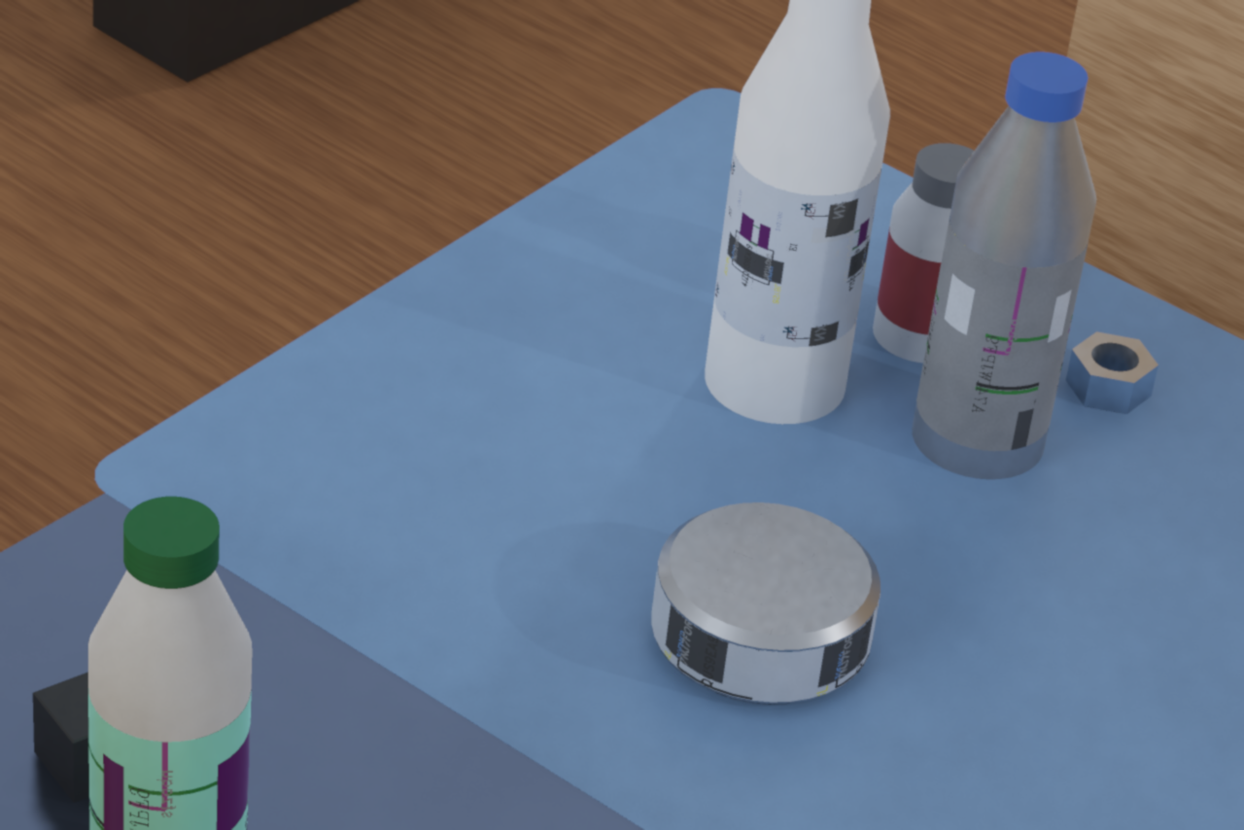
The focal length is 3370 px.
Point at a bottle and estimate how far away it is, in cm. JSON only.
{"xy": [169, 682], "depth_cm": 106.6}
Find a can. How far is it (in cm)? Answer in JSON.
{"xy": [765, 603], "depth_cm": 125.8}
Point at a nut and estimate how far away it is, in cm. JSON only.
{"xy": [1112, 372], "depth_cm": 142.4}
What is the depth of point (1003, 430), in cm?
137.1
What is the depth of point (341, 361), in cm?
141.1
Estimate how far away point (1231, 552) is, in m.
1.363
